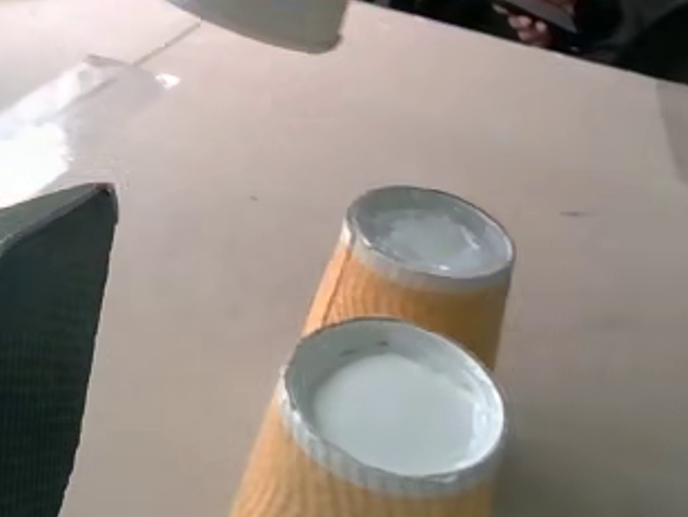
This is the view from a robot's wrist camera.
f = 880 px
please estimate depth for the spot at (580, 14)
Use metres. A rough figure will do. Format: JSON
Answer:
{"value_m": 1.06}
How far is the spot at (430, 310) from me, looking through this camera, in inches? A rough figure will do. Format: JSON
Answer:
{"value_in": 10}
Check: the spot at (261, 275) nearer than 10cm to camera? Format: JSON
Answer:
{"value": false}
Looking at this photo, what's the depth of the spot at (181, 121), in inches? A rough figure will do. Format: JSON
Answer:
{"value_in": 19}
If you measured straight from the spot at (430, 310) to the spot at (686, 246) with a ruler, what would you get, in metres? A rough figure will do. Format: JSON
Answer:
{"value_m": 0.28}
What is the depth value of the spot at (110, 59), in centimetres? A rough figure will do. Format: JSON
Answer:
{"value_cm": 54}
